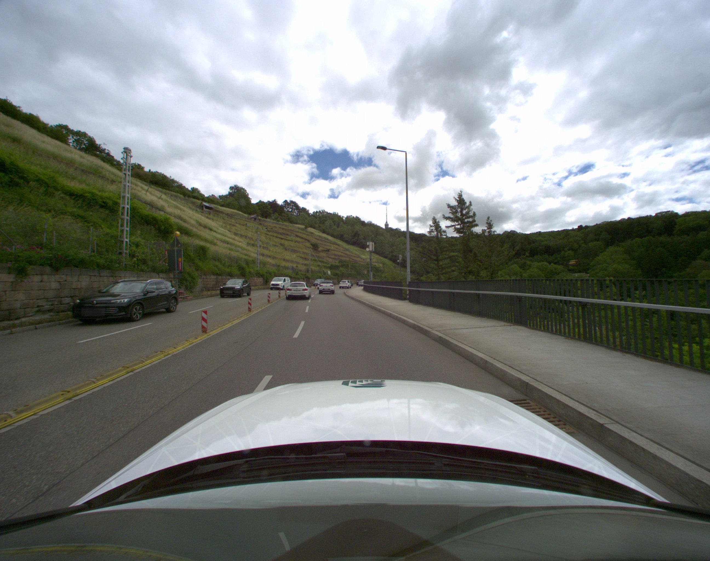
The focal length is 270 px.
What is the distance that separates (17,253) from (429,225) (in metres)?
30.6

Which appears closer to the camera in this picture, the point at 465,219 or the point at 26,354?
the point at 26,354

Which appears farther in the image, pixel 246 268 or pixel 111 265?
pixel 246 268

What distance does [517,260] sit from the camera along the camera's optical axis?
1660cm

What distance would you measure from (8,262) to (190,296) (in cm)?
1201

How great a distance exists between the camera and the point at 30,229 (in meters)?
11.5

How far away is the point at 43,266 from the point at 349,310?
11.8 m

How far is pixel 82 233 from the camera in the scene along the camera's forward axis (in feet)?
47.4

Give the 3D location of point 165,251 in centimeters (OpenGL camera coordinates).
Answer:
(-1377, 194, -1880)

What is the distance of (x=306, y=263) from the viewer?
77.8 metres

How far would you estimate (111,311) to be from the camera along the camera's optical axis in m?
10.3

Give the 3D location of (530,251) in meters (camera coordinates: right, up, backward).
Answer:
(10.48, 1.68, -16.30)

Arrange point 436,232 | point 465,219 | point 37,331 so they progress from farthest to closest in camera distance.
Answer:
point 436,232 → point 465,219 → point 37,331

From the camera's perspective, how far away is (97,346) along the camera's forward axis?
6.68 m

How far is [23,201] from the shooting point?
12.8 metres

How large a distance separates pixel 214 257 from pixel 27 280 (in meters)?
22.3

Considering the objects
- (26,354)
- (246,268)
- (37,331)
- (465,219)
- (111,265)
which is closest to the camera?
(26,354)

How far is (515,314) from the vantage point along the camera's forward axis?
776cm

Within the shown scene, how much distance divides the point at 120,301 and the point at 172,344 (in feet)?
20.0

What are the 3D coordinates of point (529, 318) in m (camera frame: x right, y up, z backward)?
(4.61, -1.06, -7.21)

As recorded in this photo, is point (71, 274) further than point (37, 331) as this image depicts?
Yes

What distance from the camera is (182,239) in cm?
2615

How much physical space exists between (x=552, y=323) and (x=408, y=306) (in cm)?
732
